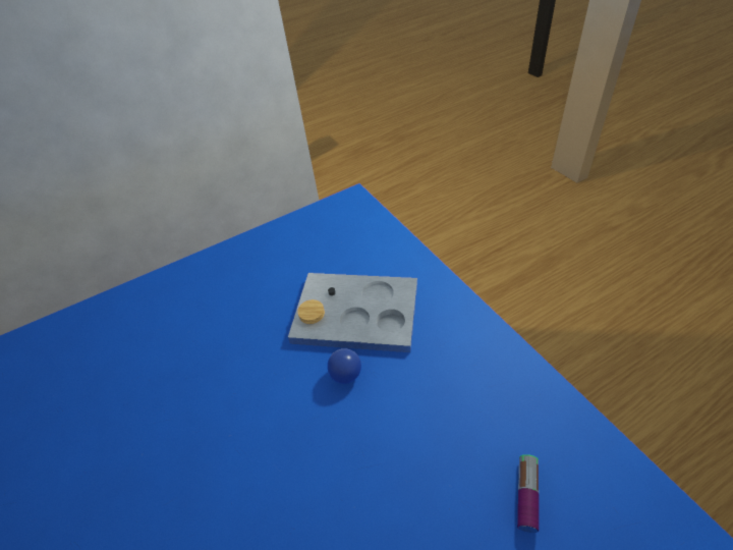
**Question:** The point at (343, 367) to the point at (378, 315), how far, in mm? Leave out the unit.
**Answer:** 99

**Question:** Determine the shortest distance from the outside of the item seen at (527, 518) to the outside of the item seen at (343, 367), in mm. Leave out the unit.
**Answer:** 188

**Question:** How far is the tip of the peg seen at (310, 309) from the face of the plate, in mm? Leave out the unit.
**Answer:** 8

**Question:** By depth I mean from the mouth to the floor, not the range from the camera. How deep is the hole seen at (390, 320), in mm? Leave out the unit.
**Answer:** 11

